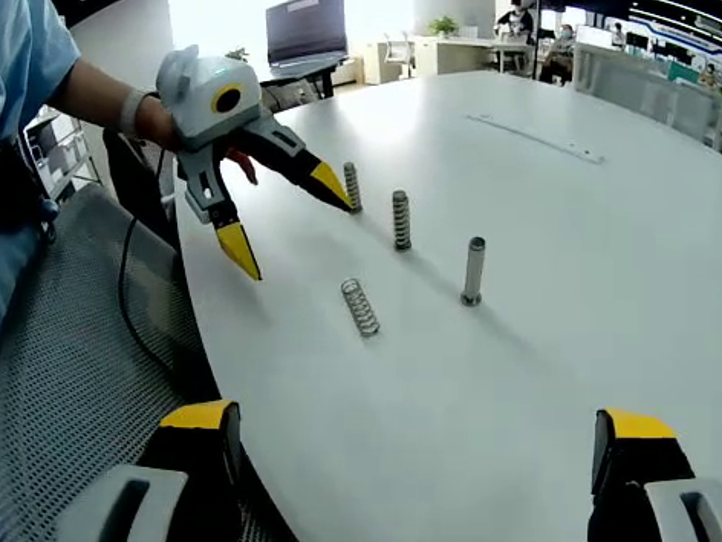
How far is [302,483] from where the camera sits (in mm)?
163

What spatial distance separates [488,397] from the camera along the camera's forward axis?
18.5cm

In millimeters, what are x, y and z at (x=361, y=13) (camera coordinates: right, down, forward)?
(-135, -3536, 3453)

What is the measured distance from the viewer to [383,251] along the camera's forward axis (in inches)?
12.06

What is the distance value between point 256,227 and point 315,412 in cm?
24.6

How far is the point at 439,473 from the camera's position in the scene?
156 mm

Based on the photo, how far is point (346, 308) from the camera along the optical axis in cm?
26.1

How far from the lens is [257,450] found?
0.591 feet

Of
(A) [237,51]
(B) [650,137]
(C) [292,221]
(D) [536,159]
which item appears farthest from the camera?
(A) [237,51]

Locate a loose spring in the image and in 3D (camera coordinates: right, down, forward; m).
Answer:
(358, 305), at (-0.002, 0.027, 0.251)

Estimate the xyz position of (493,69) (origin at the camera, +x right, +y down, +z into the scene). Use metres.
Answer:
(1.617, -2.594, 3.327)

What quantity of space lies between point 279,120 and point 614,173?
29.36 inches

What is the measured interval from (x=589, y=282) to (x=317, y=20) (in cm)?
105.7

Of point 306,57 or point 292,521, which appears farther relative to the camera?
point 306,57

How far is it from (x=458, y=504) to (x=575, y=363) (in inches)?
4.98

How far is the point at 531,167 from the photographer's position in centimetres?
39.9

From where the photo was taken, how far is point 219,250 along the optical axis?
35.1 cm

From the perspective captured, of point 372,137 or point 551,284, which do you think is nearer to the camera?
point 551,284
